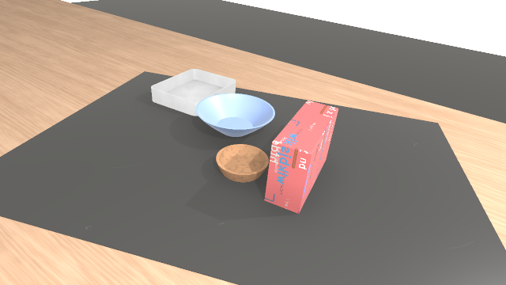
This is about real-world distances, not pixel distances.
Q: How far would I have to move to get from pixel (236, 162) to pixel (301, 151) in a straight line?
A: 10.6cm
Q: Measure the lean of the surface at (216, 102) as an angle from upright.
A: 44 deg
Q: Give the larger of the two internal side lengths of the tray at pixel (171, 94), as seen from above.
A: 10.3cm
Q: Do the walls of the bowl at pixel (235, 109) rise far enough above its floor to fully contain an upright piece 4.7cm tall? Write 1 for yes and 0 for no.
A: 0
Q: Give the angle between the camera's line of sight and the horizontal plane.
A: 32 deg
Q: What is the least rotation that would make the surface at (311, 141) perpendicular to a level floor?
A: 90 deg
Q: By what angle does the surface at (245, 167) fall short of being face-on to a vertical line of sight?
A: 0 deg
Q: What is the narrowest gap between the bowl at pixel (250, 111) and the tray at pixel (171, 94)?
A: 1.2cm
